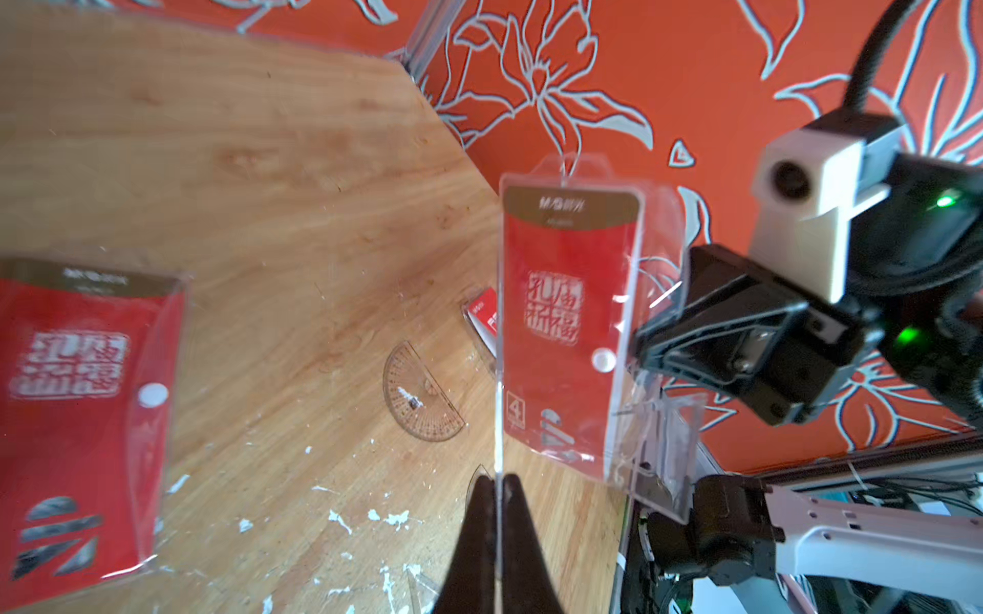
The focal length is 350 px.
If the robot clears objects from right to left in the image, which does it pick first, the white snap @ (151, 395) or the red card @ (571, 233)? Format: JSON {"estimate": "the red card"}
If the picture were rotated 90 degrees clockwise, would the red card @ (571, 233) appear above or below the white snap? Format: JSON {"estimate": "below"}
